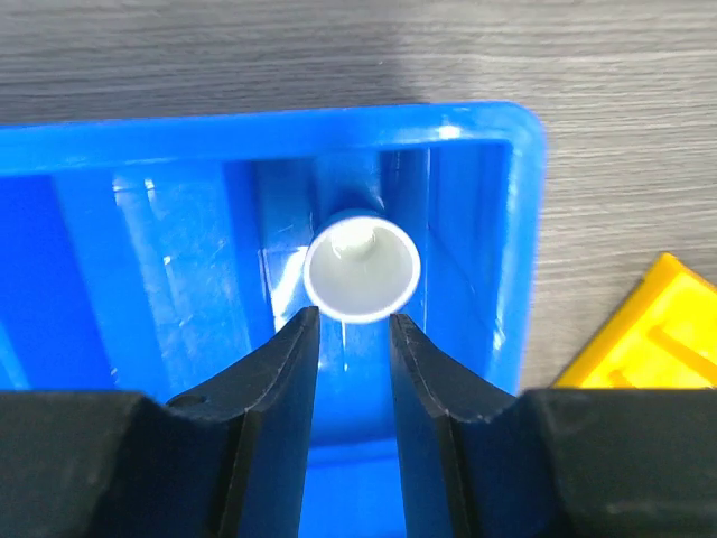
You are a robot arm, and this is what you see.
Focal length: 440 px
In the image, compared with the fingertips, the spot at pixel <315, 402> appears lower.
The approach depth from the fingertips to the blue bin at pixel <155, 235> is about 5.4 cm.
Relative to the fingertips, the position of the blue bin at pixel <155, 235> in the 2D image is higher.
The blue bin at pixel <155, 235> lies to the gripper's left.
